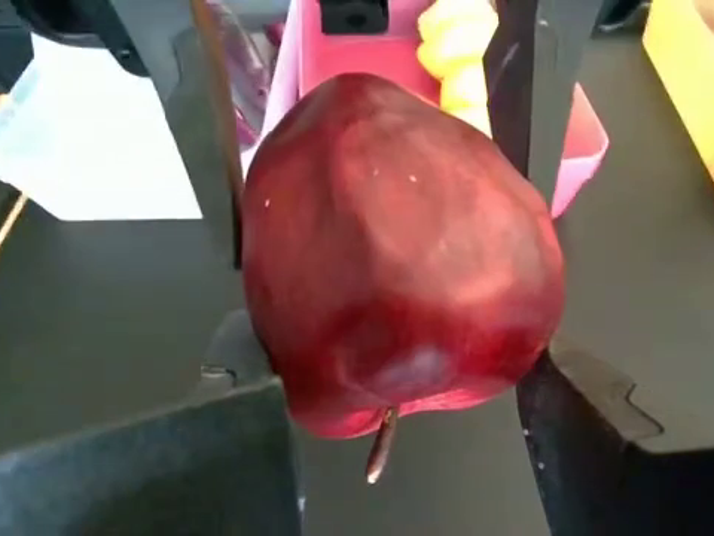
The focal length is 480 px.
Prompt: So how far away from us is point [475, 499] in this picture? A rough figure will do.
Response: 24 cm

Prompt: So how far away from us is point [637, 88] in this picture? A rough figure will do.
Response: 42 cm

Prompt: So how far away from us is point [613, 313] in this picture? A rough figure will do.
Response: 30 cm

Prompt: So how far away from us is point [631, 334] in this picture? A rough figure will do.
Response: 29 cm

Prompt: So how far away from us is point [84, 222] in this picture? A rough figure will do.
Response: 38 cm

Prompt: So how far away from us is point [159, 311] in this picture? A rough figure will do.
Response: 33 cm

